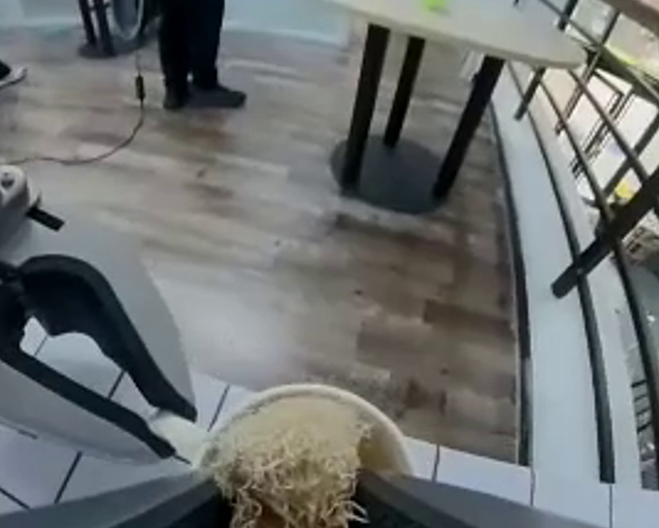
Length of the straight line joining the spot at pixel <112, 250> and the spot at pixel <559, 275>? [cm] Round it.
150 cm.
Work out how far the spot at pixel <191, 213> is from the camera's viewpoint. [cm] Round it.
138 cm.
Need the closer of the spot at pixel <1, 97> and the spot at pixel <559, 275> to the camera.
The spot at pixel <559, 275>.
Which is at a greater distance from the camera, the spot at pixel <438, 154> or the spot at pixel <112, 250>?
The spot at pixel <438, 154>.
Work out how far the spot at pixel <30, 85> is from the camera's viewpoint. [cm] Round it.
200 cm.
